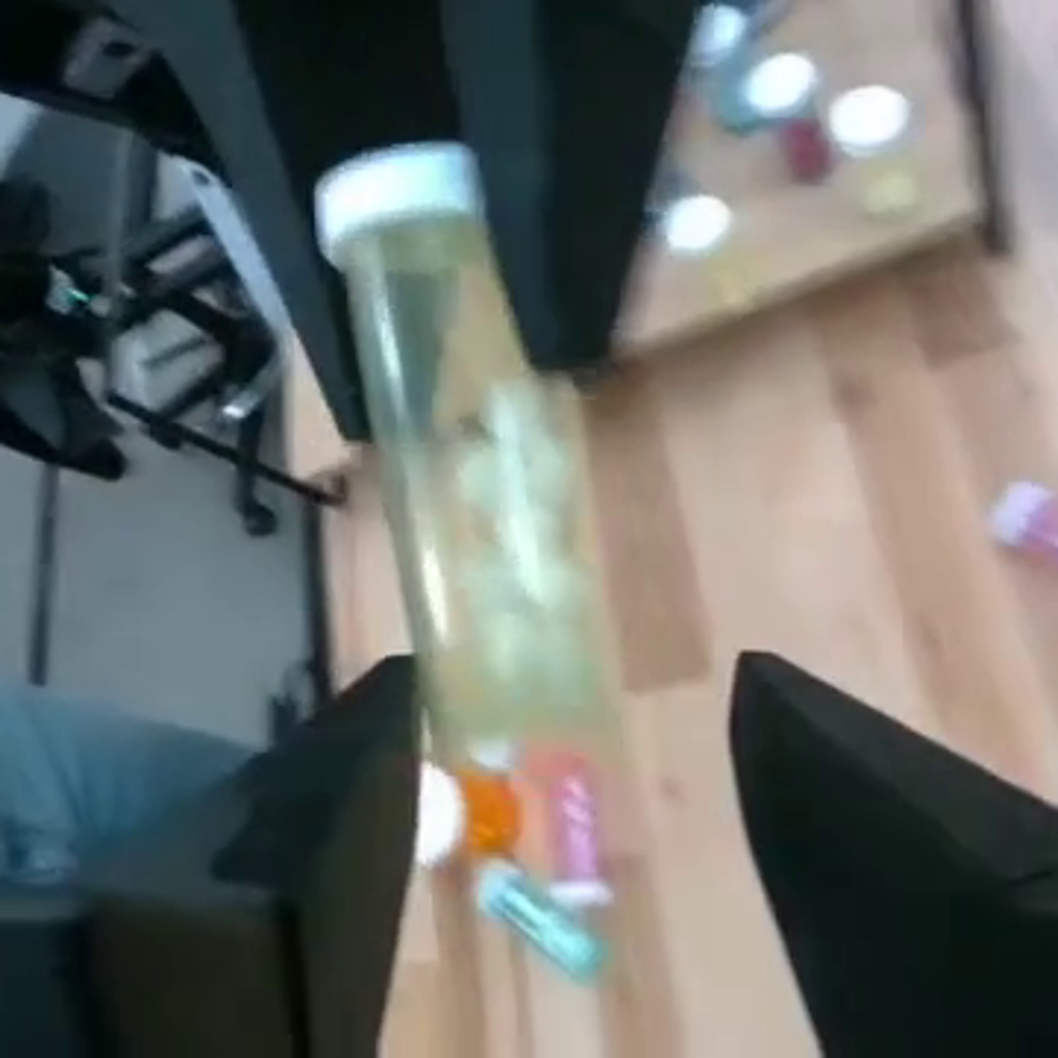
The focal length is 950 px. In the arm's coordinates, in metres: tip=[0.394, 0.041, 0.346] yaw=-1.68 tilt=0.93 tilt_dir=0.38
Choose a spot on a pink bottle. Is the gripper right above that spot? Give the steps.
Pink bottle: at (1038, 524)
Where the gripper would land: (585, 695)
Error right in the image ≈ 0.050 m
Error up in the image ≈ 0.137 m
Image right, in the arm's axes = (cos(yaw), sin(yaw)) = (cos(-1.68), sin(-1.68)) = (-0.109, -0.994)
Image up, in the arm's axes = (-sin(yaw), cos(yaw)) = (0.994, -0.109)
Move = error right × image right + error up × image up = 0.050 × (-0.109, -0.994) + 0.137 × (0.994, -0.109) = (0.131, -0.065) m
Target = tip + move = (0.394, 0.041) + (0.131, -0.065) = (0.525, -0.024) m
Length of the move = √(0.131² + (-0.065)²) = 0.146 m
Lined up (within 0.02 m)? 0.146 ≥ 0.02, so no
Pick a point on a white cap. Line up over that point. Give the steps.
White cap: at (868, 121)
Where the gripper would land: (585, 695)
Error right in the image ≈ 0.027 m
Error up in the image ≈ 0.276 m
Image right, in the arm's axes = (cos(yaw), sin(yaw)) = (cos(-1.68), sin(-1.68)) = (-0.109, -0.994)
Image up, in the arm's axes = (-sin(yaw), cos(yaw)) = (0.994, -0.109)
Move = error right × image right + error up × image up = 0.027 × (-0.109, -0.994) + 0.276 × (0.994, -0.109) = (0.271, -0.057) m
Target = tip + move = (0.394, 0.041) + (0.271, -0.057) = (0.665, -0.016) m
Length of the move = √(0.271² + (-0.057)²) = 0.277 m
Lined up before moving (within 0.02 m)? 0.277 ≥ 0.02, so no
